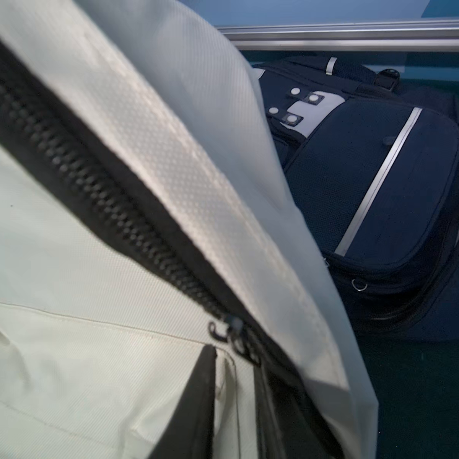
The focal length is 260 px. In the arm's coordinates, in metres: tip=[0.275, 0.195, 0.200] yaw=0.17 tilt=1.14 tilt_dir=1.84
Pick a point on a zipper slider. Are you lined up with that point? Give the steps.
Zipper slider: at (230, 334)
Going straight down, the gripper lands at: (230, 368)
Error right in the image ≈ 0.005 m
Error up in the image ≈ 0.002 m
Image right, in the arm's axes = (cos(yaw), sin(yaw)) = (cos(0.17), sin(0.17)) = (0.986, 0.169)
Image up, in the arm's axes = (-sin(yaw), cos(yaw)) = (-0.169, 0.986)
Move = error right × image right + error up × image up = 0.005 × (0.986, 0.169) + 0.002 × (-0.169, 0.986) = (0.005, 0.003) m
Goal = tip + move = (0.275, 0.195) + (0.005, 0.003) = (0.280, 0.198) m
Distance to move = √(0.005² + 0.003²) = 0.006 m
Lined up (within 0.02 m)? 0.006 < 0.02, so yes
